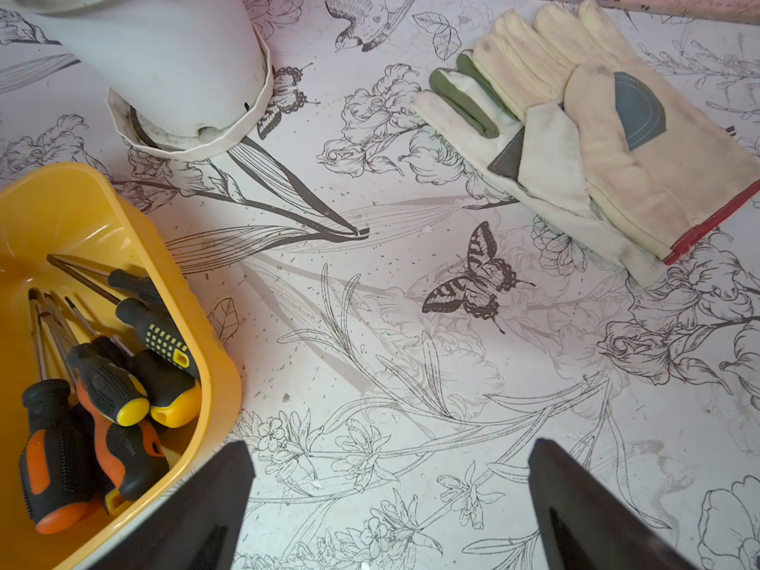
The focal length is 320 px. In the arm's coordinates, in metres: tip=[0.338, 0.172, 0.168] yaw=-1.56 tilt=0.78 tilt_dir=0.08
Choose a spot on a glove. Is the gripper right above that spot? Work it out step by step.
Glove: at (583, 130)
Spot straight below the gripper: (403, 419)
Gap right in the picture ≈ 0.152 m
Gap up in the picture ≈ 0.212 m
Picture right, in the arm's axes = (cos(yaw), sin(yaw)) = (cos(-1.56), sin(-1.56)) = (0.011, -1.000)
Picture up, in the arm's axes = (-sin(yaw), cos(yaw)) = (1.000, 0.011)
Move = gap right × picture right + gap up × picture up = 0.152 × (0.011, -1.000) + 0.212 × (1.000, 0.011) = (0.214, -0.150) m
New position = tip + move = (0.338, 0.172) + (0.214, -0.150) = (0.552, 0.022) m
Distance to move = √(0.214² + (-0.150)²) = 0.261 m
Lined up (within 0.02 m)? 0.261 ≥ 0.02, so no
